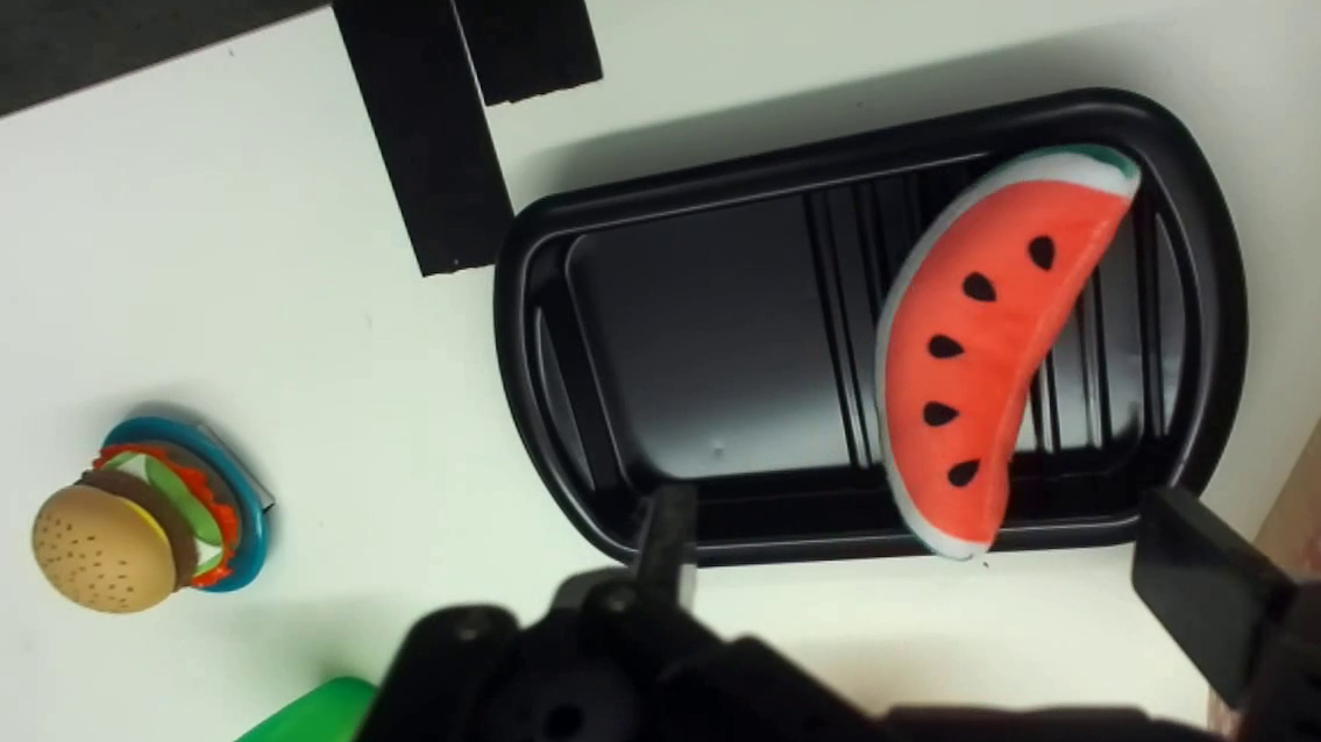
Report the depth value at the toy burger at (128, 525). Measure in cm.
It's about 38.2 cm away.

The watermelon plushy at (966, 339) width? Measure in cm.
About 5.3 cm across.

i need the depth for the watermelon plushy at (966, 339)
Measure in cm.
About 25.9 cm.

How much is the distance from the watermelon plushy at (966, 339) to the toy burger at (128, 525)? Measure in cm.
Somewhere around 37.2 cm.

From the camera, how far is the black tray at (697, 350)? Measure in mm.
Its depth is about 338 mm.

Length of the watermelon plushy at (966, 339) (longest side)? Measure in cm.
12.6 cm, roughly.

